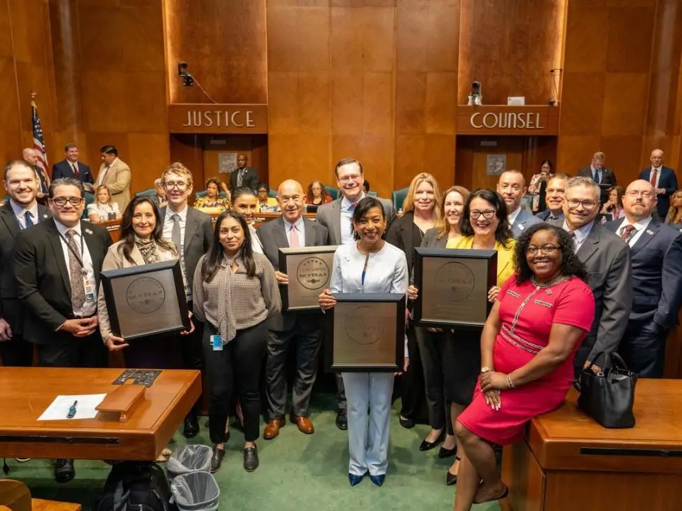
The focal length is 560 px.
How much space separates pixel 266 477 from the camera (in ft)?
10.9

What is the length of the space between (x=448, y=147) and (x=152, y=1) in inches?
250

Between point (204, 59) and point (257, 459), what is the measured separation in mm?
10117

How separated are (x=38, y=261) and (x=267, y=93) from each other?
8.64m

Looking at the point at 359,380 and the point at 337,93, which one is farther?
the point at 337,93

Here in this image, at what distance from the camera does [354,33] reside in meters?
10.5

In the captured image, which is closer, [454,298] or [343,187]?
[454,298]

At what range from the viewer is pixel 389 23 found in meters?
10.5

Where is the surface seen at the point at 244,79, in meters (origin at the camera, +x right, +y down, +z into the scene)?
(-2.04, -3.72, 11.80)

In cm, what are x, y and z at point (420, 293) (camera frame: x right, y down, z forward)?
(43, 21, 303)

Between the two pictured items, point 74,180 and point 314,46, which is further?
point 314,46

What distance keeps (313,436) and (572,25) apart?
984 centimetres

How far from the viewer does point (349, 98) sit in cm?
1080

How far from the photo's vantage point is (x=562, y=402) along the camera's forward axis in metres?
2.59

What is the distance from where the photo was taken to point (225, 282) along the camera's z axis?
322 centimetres

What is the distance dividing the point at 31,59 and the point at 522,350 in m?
10.4

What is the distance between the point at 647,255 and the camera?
3.24 m

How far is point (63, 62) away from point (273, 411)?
31.7 feet

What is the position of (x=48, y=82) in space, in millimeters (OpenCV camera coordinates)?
(-5433, -3215, 10388)

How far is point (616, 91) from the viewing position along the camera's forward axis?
10777mm

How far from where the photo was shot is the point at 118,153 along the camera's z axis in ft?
36.8

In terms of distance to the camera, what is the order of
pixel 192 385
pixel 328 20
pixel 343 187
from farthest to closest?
pixel 328 20
pixel 343 187
pixel 192 385

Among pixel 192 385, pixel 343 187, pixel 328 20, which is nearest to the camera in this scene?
pixel 192 385
